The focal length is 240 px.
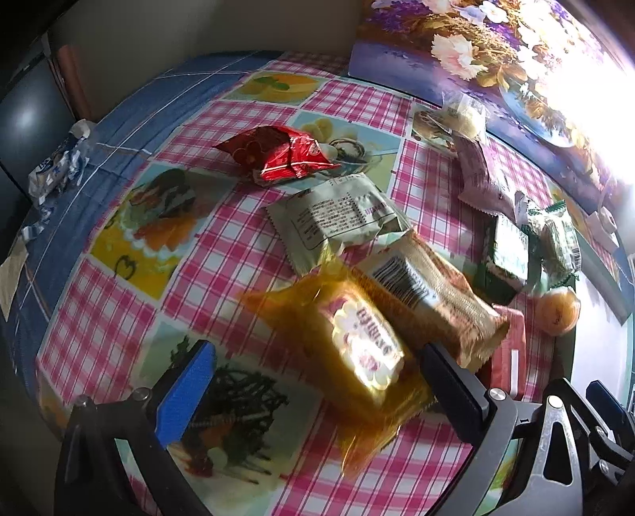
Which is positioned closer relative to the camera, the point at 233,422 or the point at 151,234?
the point at 233,422

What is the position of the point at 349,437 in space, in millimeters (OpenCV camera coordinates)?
(16, 81, 100)

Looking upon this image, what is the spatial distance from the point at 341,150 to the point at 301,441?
0.765 ft

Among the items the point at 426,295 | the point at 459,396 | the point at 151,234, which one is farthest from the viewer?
the point at 151,234

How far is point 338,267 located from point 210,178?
14.4 cm

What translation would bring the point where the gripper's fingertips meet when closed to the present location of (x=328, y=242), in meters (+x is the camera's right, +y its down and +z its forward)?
(0.008, -0.053, 0.021)

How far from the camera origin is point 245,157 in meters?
0.17

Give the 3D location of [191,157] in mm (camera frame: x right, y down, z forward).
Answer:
(-125, -115, 201)

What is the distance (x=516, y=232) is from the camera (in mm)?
155

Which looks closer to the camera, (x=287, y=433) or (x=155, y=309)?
(x=287, y=433)

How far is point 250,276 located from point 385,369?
0.10 meters

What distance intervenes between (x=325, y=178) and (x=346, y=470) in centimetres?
21.0

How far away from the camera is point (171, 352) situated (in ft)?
0.43

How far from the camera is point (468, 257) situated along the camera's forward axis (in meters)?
0.17

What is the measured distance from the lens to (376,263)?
13.6 cm

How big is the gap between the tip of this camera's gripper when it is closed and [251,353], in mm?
42

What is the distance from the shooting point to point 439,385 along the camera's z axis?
84mm

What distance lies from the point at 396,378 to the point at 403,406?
1.5 cm

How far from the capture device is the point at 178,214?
0.569 feet

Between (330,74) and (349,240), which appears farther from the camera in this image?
(330,74)

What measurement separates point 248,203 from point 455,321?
0.16 m

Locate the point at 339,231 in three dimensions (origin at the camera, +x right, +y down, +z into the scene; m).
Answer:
(0.015, -0.026, 0.152)

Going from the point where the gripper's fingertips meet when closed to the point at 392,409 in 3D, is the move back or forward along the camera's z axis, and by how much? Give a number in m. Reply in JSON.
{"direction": "back", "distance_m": 0.038}

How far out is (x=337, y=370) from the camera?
0.10m

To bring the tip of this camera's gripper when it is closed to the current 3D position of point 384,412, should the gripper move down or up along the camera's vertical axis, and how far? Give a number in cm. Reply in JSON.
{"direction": "down", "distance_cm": 2.6}

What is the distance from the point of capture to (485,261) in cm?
15.2

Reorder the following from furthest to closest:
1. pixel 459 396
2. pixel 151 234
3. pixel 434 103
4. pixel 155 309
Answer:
pixel 434 103 > pixel 151 234 > pixel 155 309 > pixel 459 396
